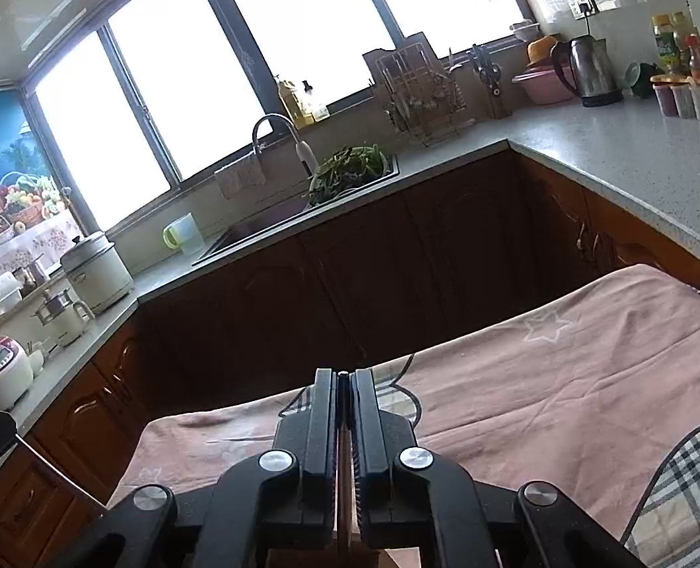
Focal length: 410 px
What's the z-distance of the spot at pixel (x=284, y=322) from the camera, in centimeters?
Looks like 140.5 cm.
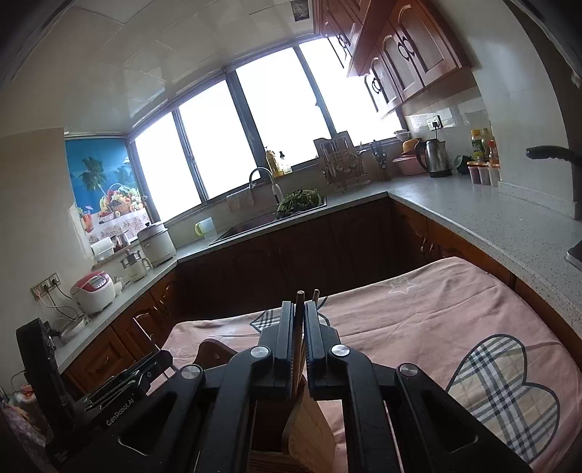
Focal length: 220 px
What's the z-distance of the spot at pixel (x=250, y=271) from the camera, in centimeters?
Looks like 137.3 cm.
